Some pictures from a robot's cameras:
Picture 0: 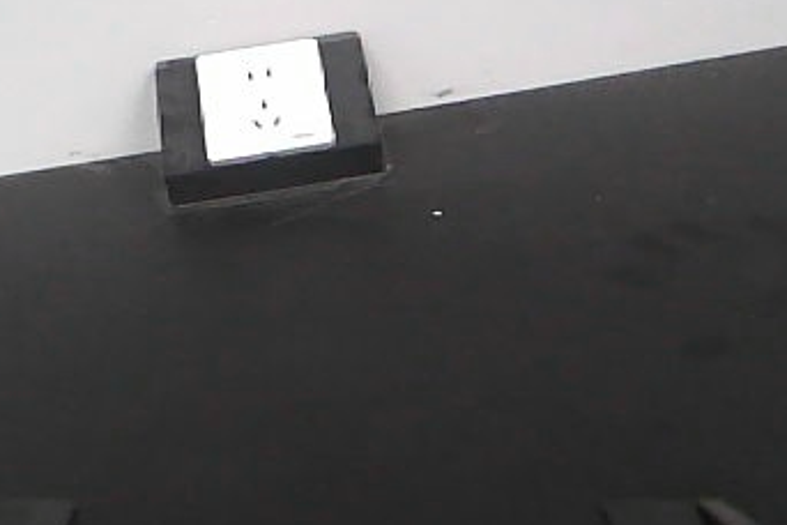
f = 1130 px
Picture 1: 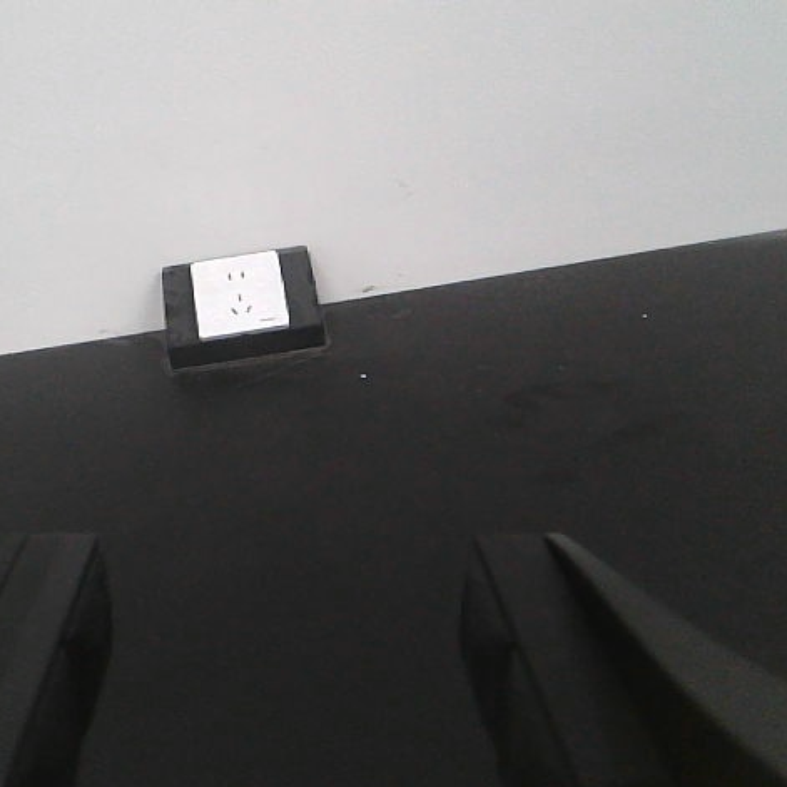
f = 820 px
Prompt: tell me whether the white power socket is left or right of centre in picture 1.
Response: Left.

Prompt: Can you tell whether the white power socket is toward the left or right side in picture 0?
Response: Left.

